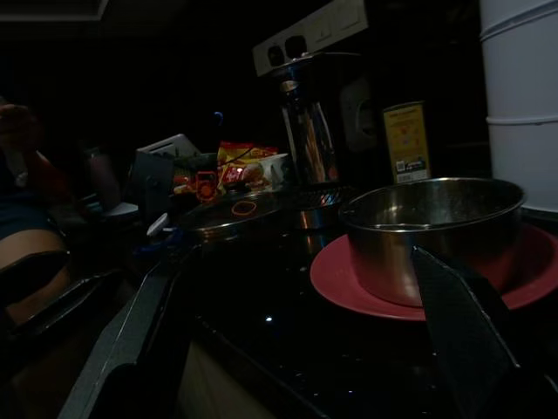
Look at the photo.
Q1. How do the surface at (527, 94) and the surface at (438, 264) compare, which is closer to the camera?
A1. The surface at (438, 264)

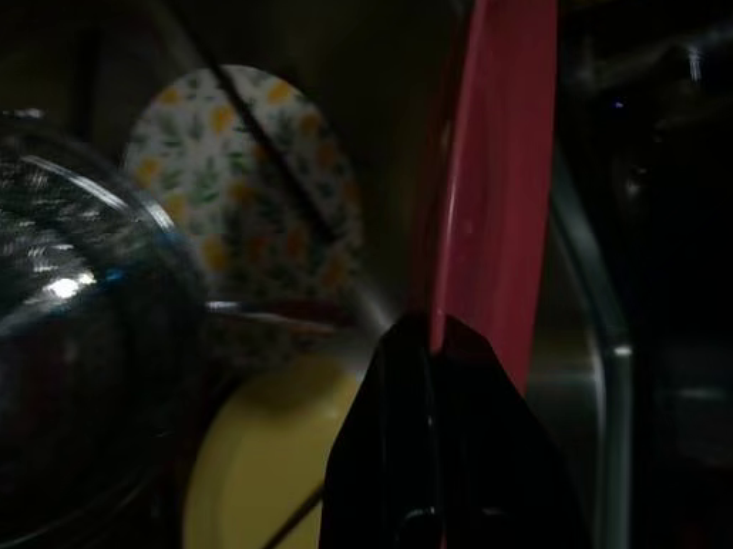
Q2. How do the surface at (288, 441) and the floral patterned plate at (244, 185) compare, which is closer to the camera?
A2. The floral patterned plate at (244, 185)

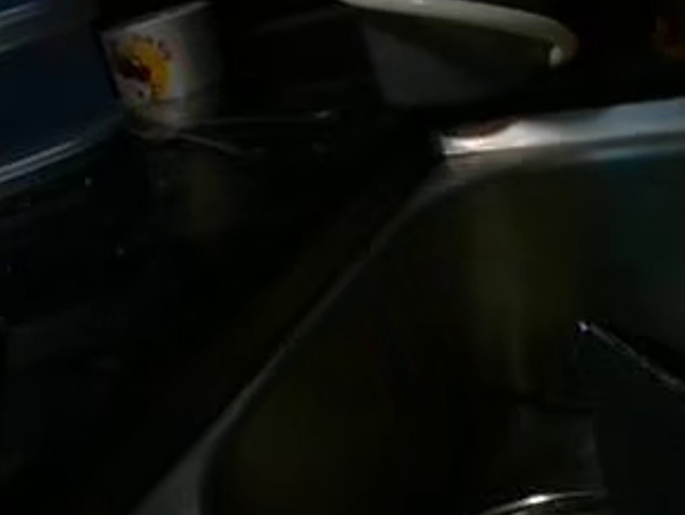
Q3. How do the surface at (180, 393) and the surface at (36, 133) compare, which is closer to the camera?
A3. The surface at (180, 393)

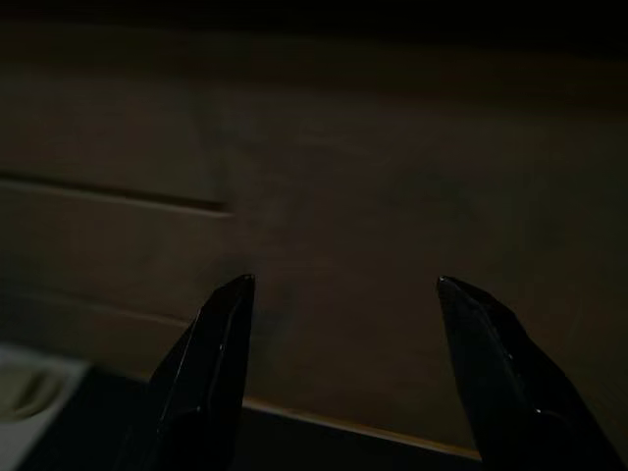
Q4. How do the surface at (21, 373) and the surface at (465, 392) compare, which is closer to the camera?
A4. The surface at (465, 392)

